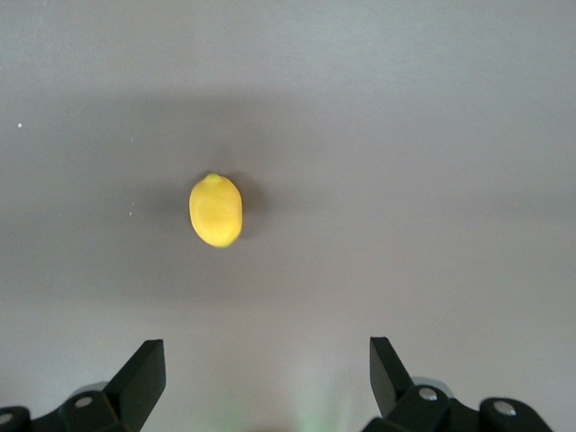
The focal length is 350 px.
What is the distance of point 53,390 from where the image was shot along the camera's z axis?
576 mm

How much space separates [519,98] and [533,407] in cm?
52.3

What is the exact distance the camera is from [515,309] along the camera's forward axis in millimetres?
511

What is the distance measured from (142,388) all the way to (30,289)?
49.7 centimetres

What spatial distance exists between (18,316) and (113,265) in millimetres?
184

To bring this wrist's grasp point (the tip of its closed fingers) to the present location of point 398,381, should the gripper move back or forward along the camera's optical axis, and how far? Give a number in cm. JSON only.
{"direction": "back", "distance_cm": 4.9}

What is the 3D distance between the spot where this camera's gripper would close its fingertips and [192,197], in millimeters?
276

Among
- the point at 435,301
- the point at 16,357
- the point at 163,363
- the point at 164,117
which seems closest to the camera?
the point at 163,363

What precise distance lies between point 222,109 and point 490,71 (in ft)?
1.006

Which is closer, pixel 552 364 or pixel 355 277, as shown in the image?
pixel 355 277

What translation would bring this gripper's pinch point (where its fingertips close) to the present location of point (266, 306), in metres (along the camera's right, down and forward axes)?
(-0.024, 0.071, 0.348)

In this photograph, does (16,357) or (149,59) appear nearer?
(149,59)

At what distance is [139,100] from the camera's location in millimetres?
401

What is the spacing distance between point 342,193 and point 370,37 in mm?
179

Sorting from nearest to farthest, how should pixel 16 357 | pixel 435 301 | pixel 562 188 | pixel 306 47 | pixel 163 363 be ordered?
pixel 163 363 < pixel 306 47 < pixel 562 188 < pixel 435 301 < pixel 16 357

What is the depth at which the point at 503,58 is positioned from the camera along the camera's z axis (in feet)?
1.252

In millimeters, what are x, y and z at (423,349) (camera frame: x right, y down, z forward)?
(208, 207, 542)

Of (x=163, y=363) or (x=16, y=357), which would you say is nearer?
(x=163, y=363)

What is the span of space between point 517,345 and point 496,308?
0.283 feet

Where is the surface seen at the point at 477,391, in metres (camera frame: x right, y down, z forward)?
(0.313, 0.292, 0.576)

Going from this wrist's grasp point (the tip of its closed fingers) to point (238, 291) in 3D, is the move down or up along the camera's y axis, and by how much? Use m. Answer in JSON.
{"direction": "down", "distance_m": 0.046}

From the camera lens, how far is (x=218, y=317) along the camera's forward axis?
52.0 cm

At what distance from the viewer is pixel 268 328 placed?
0.527m

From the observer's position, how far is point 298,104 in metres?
0.403

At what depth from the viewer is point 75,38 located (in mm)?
376

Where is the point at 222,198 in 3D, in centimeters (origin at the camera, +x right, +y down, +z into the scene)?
(-7.8, -2.2, 40.1)

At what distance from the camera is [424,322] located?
522 millimetres
